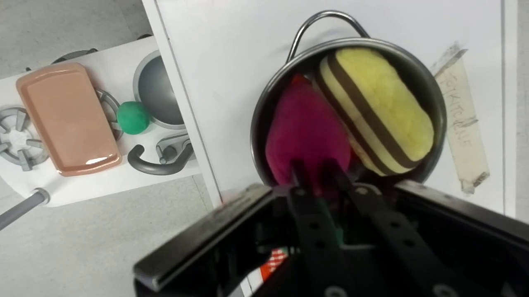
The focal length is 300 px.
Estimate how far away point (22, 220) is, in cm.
127.3
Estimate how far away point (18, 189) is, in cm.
70.5
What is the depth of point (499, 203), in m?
0.25
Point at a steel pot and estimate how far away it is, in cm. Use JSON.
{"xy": [418, 78], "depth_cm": 17.8}
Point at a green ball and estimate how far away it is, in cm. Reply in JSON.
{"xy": [133, 116], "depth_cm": 59.4}
